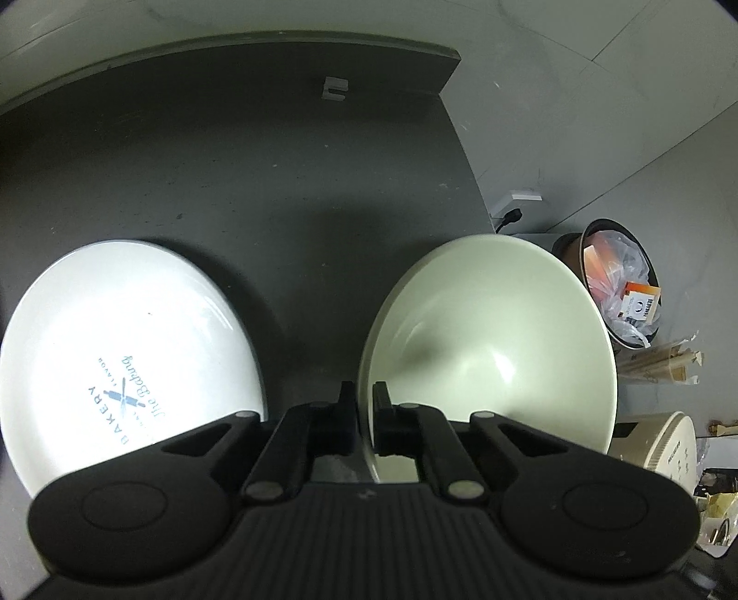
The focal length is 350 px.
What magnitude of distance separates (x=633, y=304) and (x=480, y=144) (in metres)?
0.342

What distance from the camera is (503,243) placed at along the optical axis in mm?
153

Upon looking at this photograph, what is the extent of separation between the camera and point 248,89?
215 mm

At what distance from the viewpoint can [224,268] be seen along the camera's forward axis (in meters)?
0.184

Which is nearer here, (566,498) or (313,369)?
(566,498)

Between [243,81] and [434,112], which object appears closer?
[243,81]

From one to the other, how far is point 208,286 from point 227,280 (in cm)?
3.5

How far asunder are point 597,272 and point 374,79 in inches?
16.54

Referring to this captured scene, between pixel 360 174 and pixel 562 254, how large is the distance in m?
0.416

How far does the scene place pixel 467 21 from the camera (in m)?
0.197

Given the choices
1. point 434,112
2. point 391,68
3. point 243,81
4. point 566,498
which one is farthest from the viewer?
point 434,112

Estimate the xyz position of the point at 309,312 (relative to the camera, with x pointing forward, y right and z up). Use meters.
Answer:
(0.192, -0.031, -0.003)

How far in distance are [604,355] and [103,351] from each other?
10.73 inches

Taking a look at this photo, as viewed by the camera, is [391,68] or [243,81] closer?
[243,81]

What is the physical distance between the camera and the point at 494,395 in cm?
19.5

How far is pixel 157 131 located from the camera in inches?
7.55

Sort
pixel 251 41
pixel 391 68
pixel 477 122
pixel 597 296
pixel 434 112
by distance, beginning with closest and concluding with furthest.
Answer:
pixel 251 41, pixel 391 68, pixel 434 112, pixel 477 122, pixel 597 296

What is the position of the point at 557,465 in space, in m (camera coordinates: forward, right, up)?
(0.061, 0.042, -0.035)

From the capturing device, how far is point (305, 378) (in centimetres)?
18.2

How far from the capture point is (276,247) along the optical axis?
195mm

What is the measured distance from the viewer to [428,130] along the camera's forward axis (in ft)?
0.820

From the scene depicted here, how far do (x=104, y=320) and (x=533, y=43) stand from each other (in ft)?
1.295

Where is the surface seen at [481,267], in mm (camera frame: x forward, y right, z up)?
(165, 58, 20)
